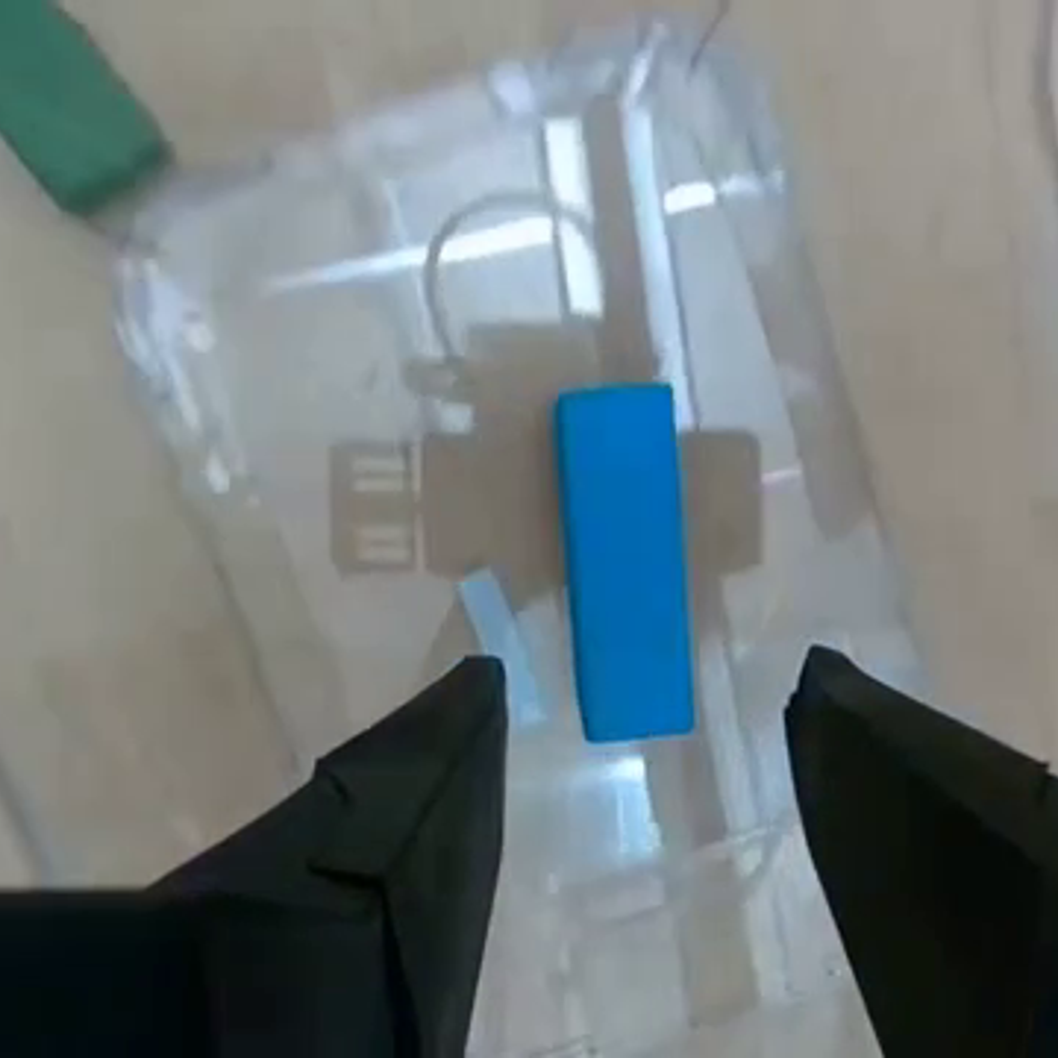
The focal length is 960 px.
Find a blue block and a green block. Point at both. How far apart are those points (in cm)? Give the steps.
Blue block: pixel (612, 424), depth ~ 19.1 cm
Green block: pixel (19, 54), depth ~ 18.3 cm
Gap across the image ~ 13.6 cm
Depth gap = 19.1 - 18.3 = 0.8 cm
Total distance = sqrt(gap across the image**2 + depth gap**2) = sqrt(13.6**2 + 0.8**2) = 13.6 cm
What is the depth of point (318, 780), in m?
0.074
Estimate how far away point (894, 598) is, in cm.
22.1
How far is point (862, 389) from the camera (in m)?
0.214
